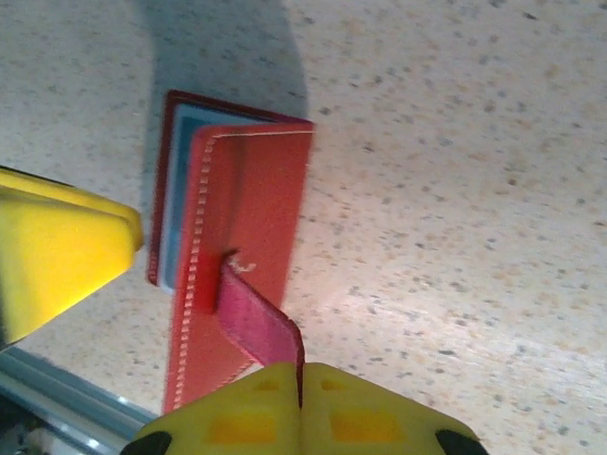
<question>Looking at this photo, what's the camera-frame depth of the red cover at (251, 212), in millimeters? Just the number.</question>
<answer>151</answer>
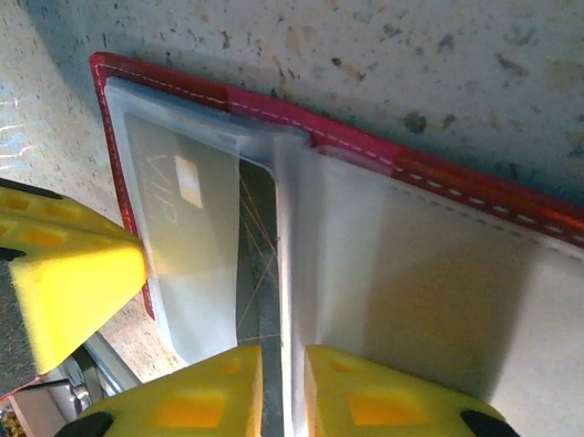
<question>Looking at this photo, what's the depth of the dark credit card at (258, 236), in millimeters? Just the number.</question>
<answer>86</answer>
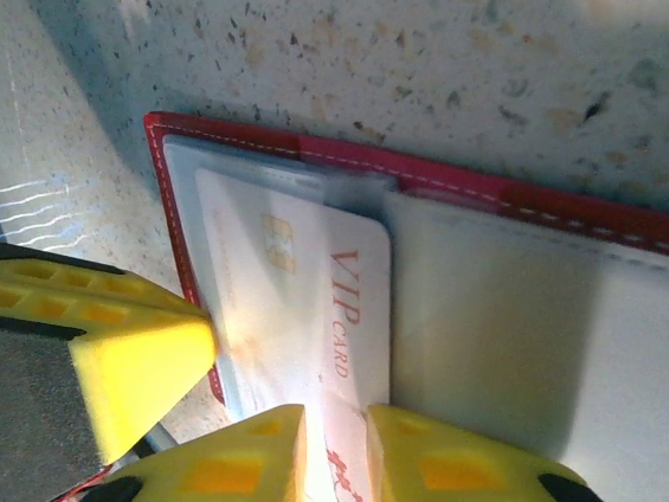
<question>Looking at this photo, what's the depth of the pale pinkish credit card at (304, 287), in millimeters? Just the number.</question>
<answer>90</answer>
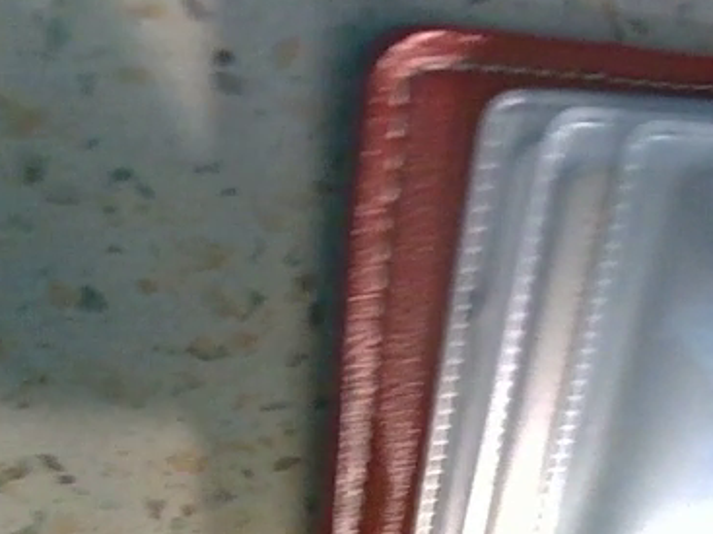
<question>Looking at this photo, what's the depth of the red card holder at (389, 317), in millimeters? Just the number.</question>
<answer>76</answer>
